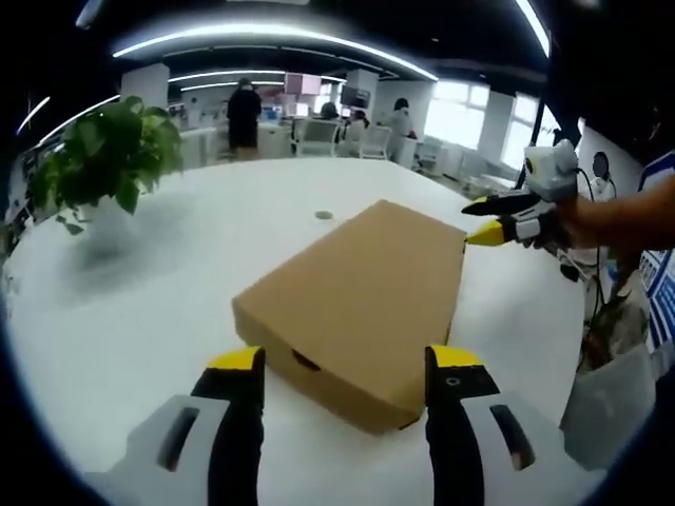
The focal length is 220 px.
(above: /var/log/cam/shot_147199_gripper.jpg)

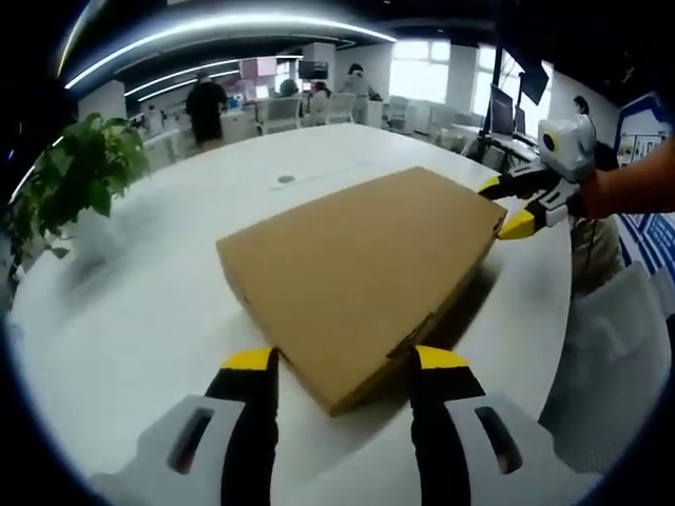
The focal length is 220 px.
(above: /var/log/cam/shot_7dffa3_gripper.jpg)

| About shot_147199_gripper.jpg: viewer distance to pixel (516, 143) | 3099 mm |
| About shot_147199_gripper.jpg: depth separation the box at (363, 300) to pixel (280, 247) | 196 mm |
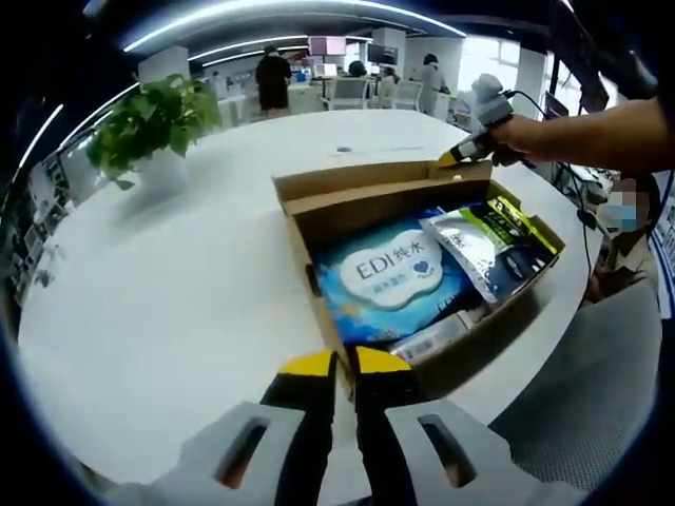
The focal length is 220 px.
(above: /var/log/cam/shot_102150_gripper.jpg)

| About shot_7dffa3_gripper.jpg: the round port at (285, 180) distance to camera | 474 mm |
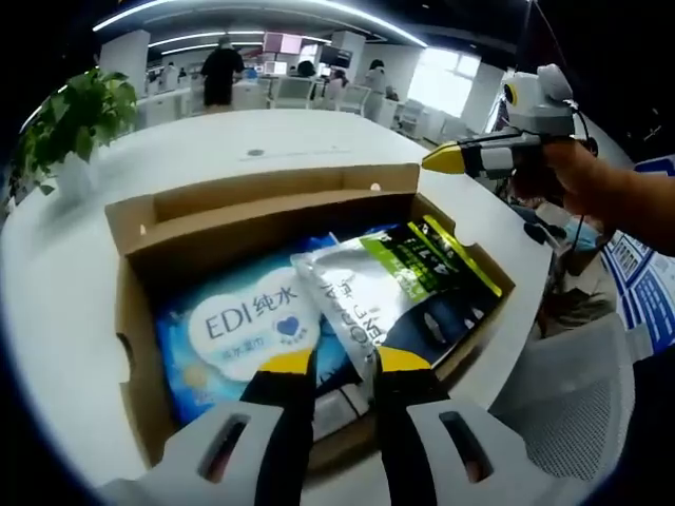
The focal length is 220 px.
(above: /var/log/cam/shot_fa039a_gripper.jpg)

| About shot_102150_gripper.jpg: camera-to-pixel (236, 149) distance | 589 mm |
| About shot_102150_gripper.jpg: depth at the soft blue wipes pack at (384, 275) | 210 mm |
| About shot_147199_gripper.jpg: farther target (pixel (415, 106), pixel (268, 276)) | Pixel (415, 106) |
